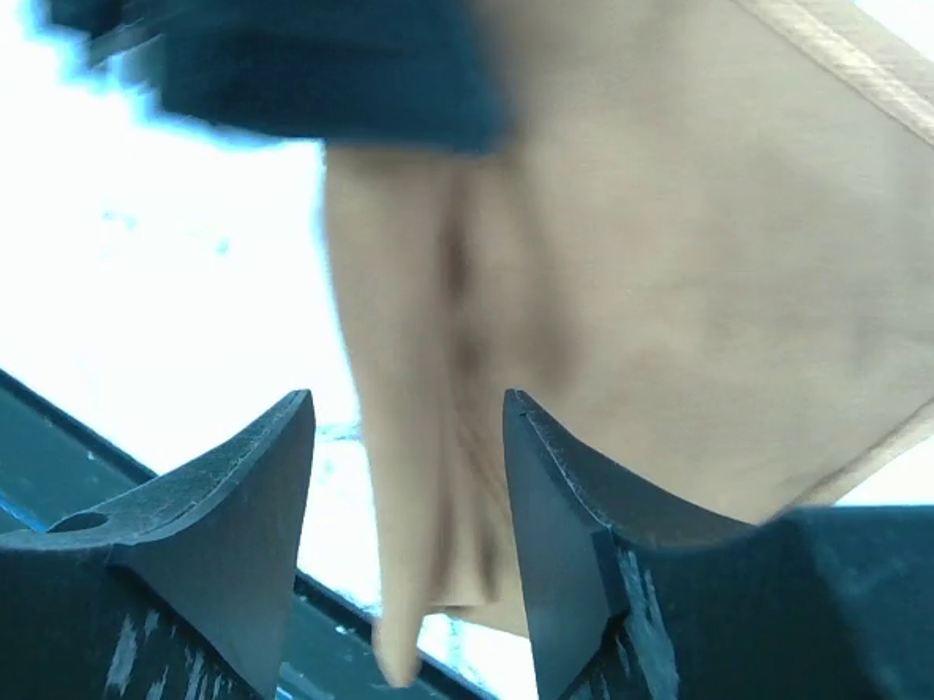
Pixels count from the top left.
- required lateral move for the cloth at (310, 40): Left.
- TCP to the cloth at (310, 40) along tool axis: 4.1 centimetres.
